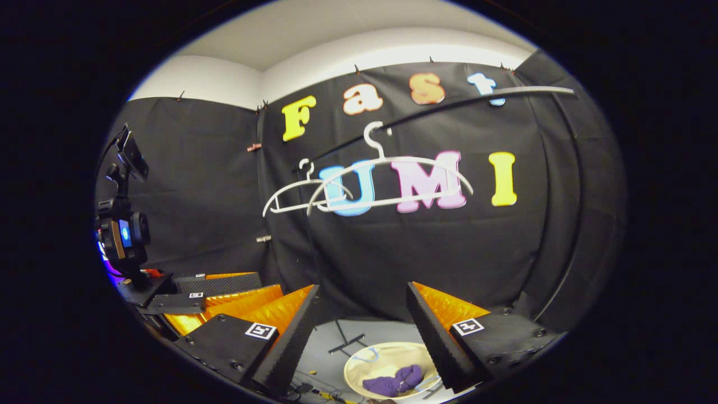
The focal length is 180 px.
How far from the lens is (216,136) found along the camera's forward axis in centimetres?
77.9

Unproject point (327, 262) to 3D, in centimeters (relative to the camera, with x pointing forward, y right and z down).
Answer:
(97.3, -18.4, 36.9)

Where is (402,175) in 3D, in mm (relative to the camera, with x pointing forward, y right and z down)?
(820, 201, -166)

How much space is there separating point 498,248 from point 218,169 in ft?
5.523

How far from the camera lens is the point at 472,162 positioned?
721 millimetres

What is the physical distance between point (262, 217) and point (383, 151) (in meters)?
0.881

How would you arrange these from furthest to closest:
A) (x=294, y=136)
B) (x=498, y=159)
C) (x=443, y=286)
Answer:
(x=294, y=136), (x=443, y=286), (x=498, y=159)

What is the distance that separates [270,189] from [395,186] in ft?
2.453

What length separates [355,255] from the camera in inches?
36.31

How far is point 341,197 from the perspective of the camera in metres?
0.897

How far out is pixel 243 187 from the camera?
0.950m

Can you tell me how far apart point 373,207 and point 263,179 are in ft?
2.351

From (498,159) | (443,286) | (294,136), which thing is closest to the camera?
(498,159)

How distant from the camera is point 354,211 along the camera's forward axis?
90.1cm

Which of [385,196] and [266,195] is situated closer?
[385,196]

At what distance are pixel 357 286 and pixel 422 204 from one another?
62.8 centimetres

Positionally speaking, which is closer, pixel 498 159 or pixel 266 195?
pixel 498 159

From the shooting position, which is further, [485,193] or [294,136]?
[294,136]

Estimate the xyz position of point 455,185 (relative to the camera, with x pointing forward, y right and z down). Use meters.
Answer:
(0.758, 0.453, -0.112)

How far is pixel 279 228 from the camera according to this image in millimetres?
1053

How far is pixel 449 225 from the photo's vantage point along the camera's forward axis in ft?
2.581

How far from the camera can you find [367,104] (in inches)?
32.20

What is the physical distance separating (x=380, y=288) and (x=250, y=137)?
1373 millimetres
